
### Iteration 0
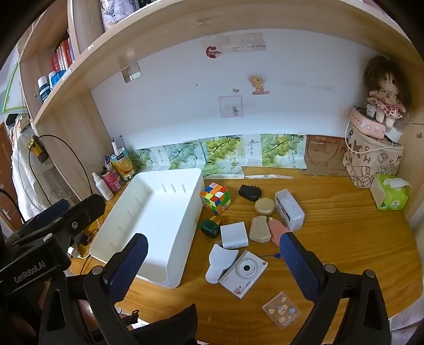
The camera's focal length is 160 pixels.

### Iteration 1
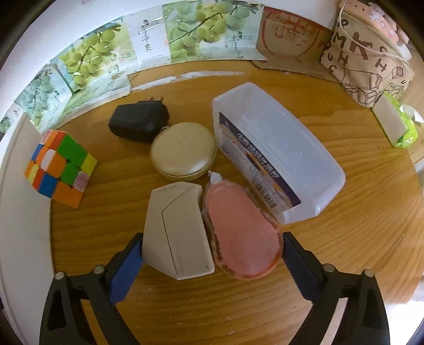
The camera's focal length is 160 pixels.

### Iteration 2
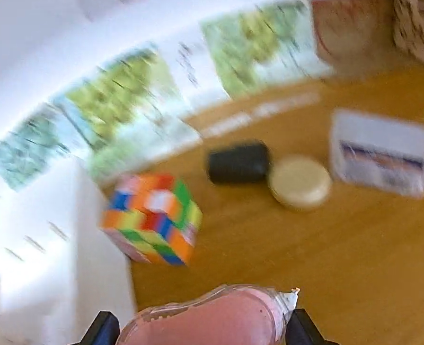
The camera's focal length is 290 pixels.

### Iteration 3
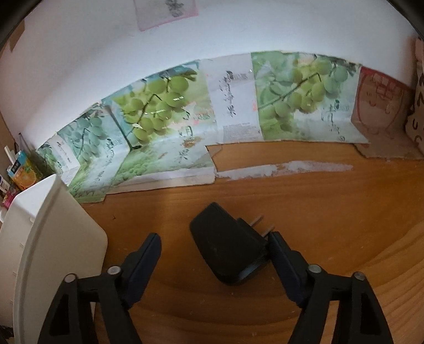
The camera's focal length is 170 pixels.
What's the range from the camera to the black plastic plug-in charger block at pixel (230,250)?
9.9 cm
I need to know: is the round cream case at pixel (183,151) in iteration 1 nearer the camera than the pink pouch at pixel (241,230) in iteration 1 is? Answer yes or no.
No
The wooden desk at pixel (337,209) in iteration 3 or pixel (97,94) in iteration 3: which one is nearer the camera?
The wooden desk at pixel (337,209) in iteration 3
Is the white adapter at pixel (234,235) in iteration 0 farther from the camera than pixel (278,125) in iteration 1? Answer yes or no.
Yes
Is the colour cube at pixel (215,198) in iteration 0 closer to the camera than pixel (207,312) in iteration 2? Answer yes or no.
No
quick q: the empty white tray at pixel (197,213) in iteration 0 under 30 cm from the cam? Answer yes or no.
No
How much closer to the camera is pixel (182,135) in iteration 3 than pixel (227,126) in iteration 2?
9.8 cm
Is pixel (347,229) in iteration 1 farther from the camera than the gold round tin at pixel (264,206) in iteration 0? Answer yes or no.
No
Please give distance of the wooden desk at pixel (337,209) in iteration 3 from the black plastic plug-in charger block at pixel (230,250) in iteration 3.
10.4 cm
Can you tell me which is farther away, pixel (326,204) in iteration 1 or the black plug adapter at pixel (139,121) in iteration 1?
The black plug adapter at pixel (139,121) in iteration 1
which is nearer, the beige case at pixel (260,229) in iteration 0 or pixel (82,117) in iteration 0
The beige case at pixel (260,229) in iteration 0
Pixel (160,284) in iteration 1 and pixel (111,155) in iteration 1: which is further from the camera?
Pixel (111,155) in iteration 1
